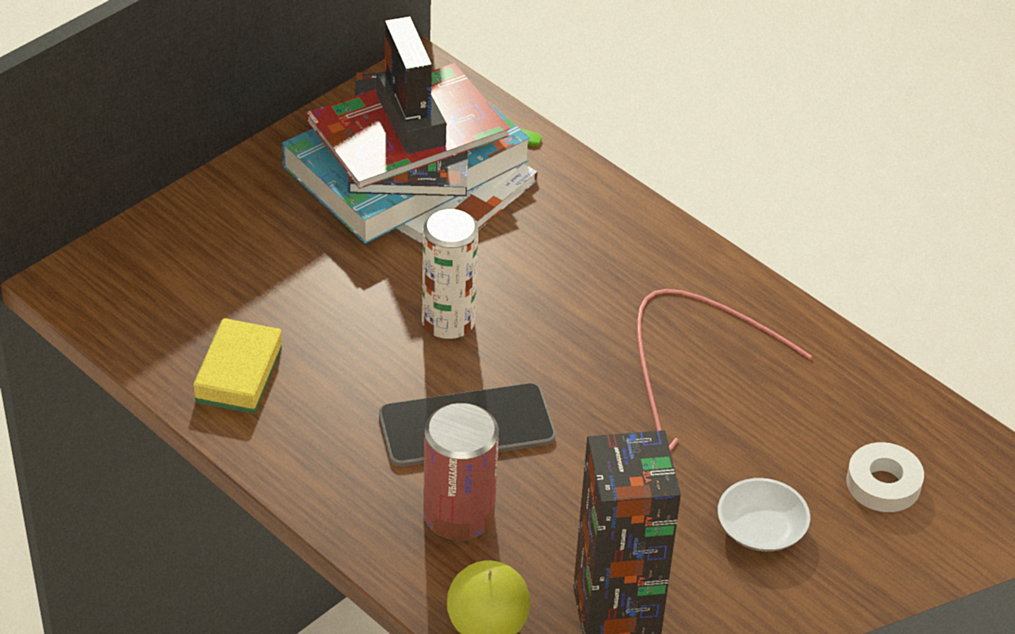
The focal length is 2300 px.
Can you estimate how far the book at column 378, row 143 is from the box at column 626, row 533, in m? Digits only. 0.64
From where the camera stands, is the book at column 378, row 143 or the box at column 626, row 533 closer? box
is the phone at column 504, row 403 further away than 4 m from cam no
